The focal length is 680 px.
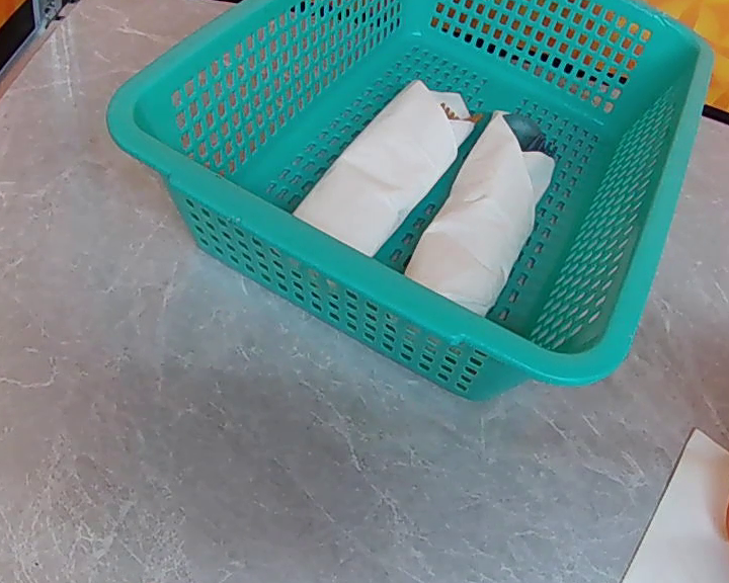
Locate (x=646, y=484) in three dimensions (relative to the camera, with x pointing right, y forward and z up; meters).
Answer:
(0.151, 0.338, -0.106)

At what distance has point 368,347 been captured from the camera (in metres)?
0.365

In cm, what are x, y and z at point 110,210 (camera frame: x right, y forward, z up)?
(-15.7, 39.3, 4.9)

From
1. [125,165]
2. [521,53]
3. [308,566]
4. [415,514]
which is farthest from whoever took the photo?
[521,53]

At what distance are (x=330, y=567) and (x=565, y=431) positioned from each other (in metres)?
0.147

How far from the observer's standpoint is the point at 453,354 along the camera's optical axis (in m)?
0.307

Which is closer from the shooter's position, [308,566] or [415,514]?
[308,566]

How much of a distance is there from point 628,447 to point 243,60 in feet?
1.010

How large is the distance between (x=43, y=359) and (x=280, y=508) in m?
0.149

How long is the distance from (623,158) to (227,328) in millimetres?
284

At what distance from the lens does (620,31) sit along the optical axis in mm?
462

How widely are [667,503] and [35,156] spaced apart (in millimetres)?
446

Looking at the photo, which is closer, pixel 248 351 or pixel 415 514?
pixel 415 514

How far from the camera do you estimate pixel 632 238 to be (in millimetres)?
308

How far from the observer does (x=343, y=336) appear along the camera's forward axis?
36.7 cm

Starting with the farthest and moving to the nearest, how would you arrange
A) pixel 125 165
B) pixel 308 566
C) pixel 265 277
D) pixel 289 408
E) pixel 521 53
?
pixel 521 53
pixel 125 165
pixel 265 277
pixel 289 408
pixel 308 566

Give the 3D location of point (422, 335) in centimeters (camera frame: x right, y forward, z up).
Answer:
(2.6, 31.0, -2.0)

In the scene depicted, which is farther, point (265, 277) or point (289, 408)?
point (265, 277)

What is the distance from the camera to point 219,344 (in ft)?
1.157

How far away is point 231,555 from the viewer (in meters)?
0.290

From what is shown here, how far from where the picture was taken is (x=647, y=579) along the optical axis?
304 mm

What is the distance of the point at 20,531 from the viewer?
27.6 cm

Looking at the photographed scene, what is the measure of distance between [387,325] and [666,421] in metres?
0.179
